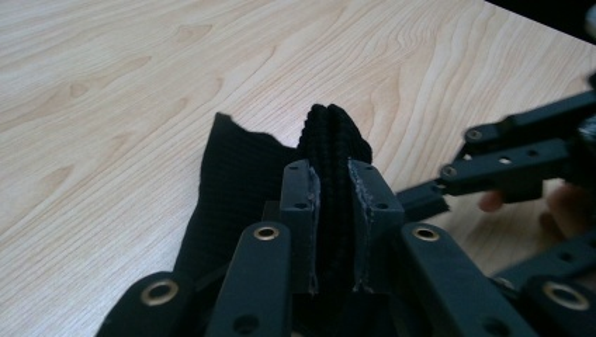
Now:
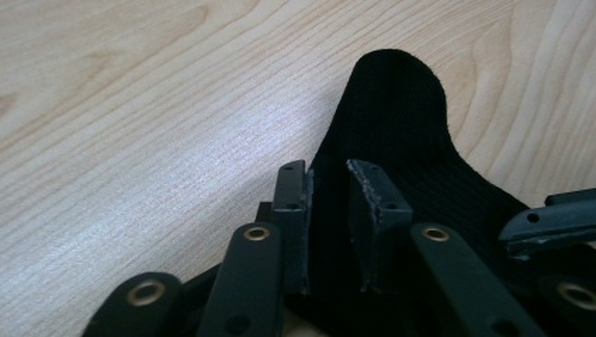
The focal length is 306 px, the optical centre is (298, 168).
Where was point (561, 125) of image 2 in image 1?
[438, 137]
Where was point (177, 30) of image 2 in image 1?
[168, 114]
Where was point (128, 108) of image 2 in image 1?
[140, 164]
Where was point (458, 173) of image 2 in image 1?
hidden
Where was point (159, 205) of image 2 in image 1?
[163, 217]
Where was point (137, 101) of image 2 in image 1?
[145, 159]
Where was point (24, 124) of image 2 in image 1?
[79, 181]
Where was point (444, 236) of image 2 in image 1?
on the gripper
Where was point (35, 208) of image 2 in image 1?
[88, 227]
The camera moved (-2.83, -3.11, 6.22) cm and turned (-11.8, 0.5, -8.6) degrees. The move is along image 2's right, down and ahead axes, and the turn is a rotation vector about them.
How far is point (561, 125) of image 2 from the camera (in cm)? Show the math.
Same point in image 1: (438, 137)
Lens distortion: small
Corrected for the turn = (438, 137) rotated by (11.8, -0.5, 8.6) degrees = (448, 94)
Parallax in x = 448 - 561 = -113 px
Pixels from centre = 448 - 298 = 150 px
Depth = (focal length × move right - pixels from centre × move ahead) / parallax = (306 × (-2.83) - 150 × 6.22) / (-113) = (-865.98 - 933) / (-113) = -1798.98 / (-113) = 15.9 cm
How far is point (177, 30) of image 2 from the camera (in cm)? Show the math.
Same point in image 1: (168, 114)
Lens distortion: small
Corrected for the turn = (168, 114) rotated by (11.8, -0.5, 8.6) degrees = (171, 24)
Parallax in x = 171 - 177 = -6 px, too small to triangulate
Depth ≈ 13.2 cm
